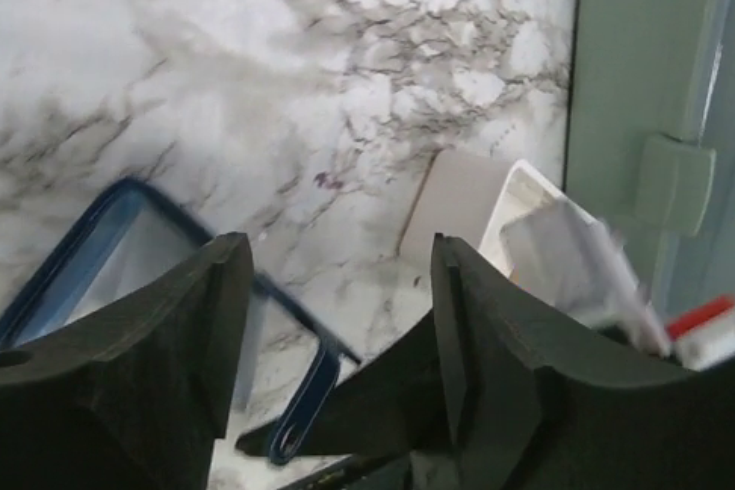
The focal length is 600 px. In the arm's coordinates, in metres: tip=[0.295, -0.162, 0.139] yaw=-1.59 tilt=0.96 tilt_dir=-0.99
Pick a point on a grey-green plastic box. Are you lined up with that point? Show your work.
Grey-green plastic box: at (710, 109)
Spot straight below the gripper: (94, 142)
Error right in the image ≈ 0.440 m
Error up in the image ≈ -0.061 m, after correcting for the viewing angle (in raw pixels, the point is above the landing spot)
Image right, in the arm's axes = (cos(yaw), sin(yaw)) = (cos(-1.59), sin(-1.59)) = (-0.019, -1.000)
Image up, in the arm's axes = (-sin(yaw), cos(yaw)) = (1.000, -0.019)
Move = error right × image right + error up × image up = 0.440 × (-0.019, -1.000) + (-0.061) × (1.000, -0.019) = (-0.069, -0.439) m
Goal = tip + move = (0.295, -0.162) + (-0.069, -0.439) = (0.226, -0.601) m
Length of the move = √((-0.069)² + (-0.439)²) = 0.444 m
Lined up (within 0.02 m)? 0.444 ≥ 0.02, so no
